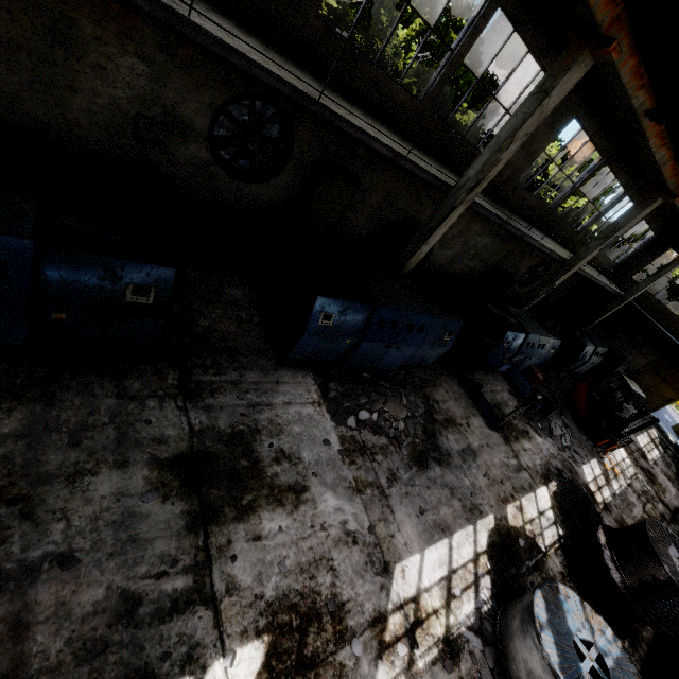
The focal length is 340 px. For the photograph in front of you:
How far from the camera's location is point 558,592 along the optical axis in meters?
6.07

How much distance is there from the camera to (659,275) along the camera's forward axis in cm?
1997

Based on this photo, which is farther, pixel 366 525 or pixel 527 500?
pixel 527 500

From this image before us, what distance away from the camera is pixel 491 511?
7855mm

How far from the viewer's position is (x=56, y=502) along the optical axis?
3902 mm

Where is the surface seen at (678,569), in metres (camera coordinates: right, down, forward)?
(7.19, 4.87, 7.20)

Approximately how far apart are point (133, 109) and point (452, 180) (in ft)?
27.1

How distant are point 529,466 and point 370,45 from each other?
819 inches

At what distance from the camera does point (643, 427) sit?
13.2 meters

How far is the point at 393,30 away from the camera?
318 inches

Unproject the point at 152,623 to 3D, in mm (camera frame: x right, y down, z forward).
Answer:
(-2040, 3092, 3699)

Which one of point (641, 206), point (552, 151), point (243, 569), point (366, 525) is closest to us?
point (243, 569)

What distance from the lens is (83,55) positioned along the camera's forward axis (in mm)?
6527

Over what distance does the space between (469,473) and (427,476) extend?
1551 mm

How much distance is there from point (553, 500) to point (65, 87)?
15.2 m

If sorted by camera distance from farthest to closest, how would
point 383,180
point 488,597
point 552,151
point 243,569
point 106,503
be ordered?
point 552,151, point 383,180, point 488,597, point 243,569, point 106,503

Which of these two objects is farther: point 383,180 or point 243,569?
point 383,180

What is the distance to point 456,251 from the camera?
15.8 metres

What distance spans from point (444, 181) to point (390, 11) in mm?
12076

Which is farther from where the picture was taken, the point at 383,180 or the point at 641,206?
the point at 641,206

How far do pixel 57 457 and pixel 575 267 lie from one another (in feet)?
58.8

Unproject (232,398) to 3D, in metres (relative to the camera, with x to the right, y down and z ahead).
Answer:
(-1.90, 1.05, 6.04)

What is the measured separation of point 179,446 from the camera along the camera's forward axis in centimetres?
503
